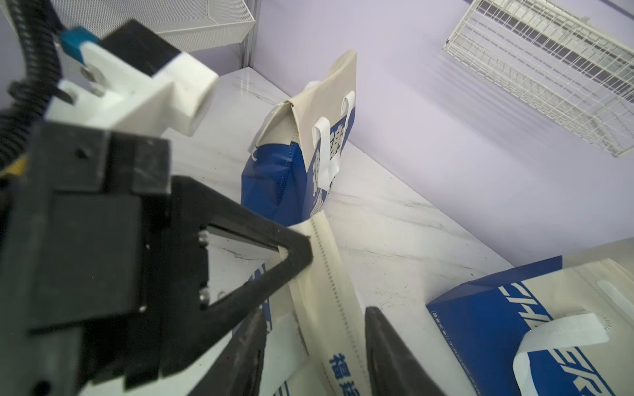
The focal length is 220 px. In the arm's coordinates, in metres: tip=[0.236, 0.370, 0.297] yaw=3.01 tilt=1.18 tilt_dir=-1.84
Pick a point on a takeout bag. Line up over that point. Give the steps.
Takeout bag: at (326, 274)
Spot straight below the gripper: (288, 339)
Gap right in the image: about 0.012 m
Gap up in the image: about 0.027 m
Image right, in the arm's axes = (cos(yaw), sin(yaw)) = (cos(3.01), sin(3.01)) = (-0.991, 0.131)
Image up, in the arm's axes = (-sin(yaw), cos(yaw)) = (-0.131, -0.991)
Move = gap right * image right + gap up * image up = 0.012 * (-0.991, 0.131) + 0.027 * (-0.131, -0.991) = (-0.015, -0.025) m
New position = tip + move = (0.236, 0.370) + (-0.015, -0.025) = (0.221, 0.345) m
Distance to move = sqrt((-0.015)^2 + (-0.025)^2) = 0.029 m
Lined up to begin with (within 0.02 m)? 0.029 >= 0.02, so no
